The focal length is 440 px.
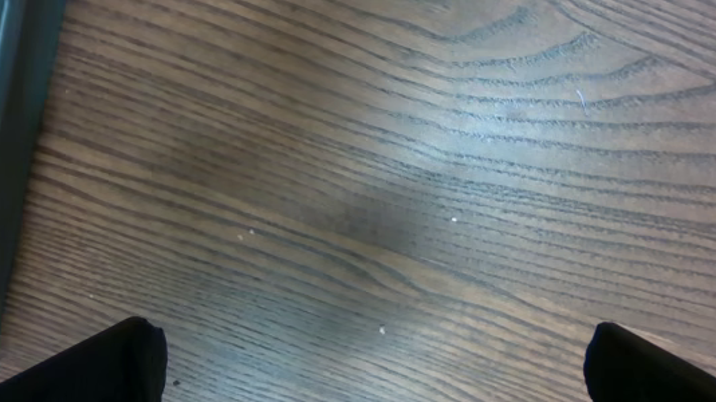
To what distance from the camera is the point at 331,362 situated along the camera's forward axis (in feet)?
0.695

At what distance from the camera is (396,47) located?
18.7 centimetres

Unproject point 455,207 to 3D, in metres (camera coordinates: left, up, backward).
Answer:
(-0.044, -0.003, -0.198)

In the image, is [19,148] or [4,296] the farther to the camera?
[4,296]

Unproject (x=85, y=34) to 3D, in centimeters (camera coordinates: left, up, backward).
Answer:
(11.8, 7.2, -18.8)

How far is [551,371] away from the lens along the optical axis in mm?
211

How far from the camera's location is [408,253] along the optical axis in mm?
202

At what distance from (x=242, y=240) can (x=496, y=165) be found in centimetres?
12.1

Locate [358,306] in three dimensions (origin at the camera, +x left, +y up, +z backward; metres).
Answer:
(0.000, -0.050, -0.207)

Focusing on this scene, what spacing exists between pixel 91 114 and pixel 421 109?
14.6 cm

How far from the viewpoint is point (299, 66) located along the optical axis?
7.44 inches

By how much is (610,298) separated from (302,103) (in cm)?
17.1

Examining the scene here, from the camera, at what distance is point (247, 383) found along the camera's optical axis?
21.4 centimetres

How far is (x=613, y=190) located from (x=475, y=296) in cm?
8.0

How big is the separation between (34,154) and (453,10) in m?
0.197

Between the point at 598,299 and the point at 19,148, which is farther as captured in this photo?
the point at 598,299

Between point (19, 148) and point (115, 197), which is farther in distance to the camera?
point (115, 197)

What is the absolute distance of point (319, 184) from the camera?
19.7cm

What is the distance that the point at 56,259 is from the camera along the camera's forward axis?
0.671ft

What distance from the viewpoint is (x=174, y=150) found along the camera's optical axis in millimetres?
196

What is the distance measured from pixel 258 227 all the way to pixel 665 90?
194mm
